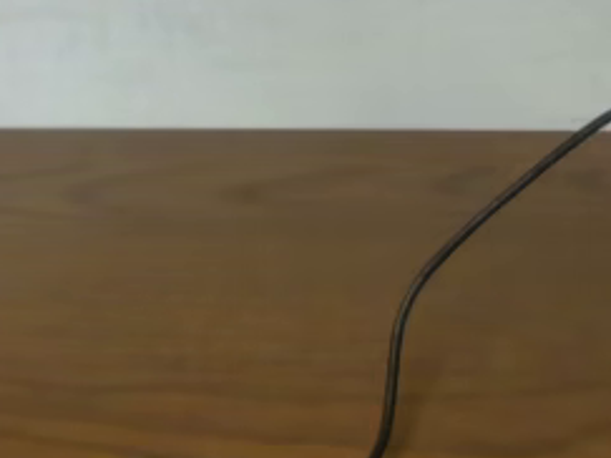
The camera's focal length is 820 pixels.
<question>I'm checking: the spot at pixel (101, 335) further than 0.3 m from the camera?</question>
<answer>yep</answer>
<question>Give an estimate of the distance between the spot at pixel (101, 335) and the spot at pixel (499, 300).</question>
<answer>0.20 m</answer>
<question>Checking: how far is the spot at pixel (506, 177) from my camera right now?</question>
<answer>0.54 m</answer>
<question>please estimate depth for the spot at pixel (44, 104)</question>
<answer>0.66 m</answer>
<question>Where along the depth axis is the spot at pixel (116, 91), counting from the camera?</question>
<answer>0.65 m</answer>
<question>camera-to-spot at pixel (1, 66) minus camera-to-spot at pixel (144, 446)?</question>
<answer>0.30 m</answer>
